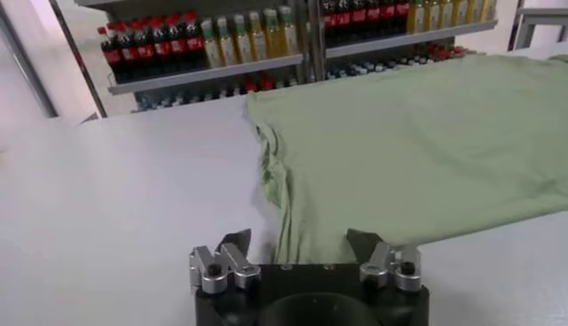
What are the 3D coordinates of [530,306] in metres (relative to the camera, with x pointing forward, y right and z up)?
(0.169, 0.143, -0.081)

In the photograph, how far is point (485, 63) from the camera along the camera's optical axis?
57.7 cm

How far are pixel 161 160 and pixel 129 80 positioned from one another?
113.1cm

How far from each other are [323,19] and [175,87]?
33.47 inches

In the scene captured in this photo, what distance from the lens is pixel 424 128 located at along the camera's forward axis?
37.7cm

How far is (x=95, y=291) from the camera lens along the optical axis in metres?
0.221

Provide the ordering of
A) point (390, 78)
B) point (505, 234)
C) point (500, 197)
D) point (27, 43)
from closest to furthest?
point (505, 234), point (500, 197), point (390, 78), point (27, 43)

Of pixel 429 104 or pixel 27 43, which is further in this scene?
pixel 27 43

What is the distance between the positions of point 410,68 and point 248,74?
1.103 metres

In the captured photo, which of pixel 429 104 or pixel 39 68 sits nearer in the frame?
pixel 429 104

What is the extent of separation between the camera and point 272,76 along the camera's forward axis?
5.250 ft

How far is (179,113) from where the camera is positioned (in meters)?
0.562

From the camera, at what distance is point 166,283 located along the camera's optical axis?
8.60 inches

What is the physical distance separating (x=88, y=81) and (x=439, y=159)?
1.373 meters

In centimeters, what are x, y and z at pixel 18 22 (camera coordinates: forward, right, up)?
(171.8, -156.8, 85.6)

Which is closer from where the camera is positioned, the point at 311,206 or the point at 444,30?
the point at 311,206

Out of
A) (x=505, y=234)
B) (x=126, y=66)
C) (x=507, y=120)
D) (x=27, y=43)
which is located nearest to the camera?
(x=505, y=234)

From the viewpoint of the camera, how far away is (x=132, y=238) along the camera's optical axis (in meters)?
0.269

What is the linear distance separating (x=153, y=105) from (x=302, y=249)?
1.459 metres

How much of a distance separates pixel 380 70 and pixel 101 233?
1.448 metres

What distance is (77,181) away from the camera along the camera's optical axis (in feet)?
1.249

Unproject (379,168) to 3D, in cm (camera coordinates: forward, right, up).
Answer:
(31.1, 10.1, -0.1)

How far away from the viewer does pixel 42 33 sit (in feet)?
5.777
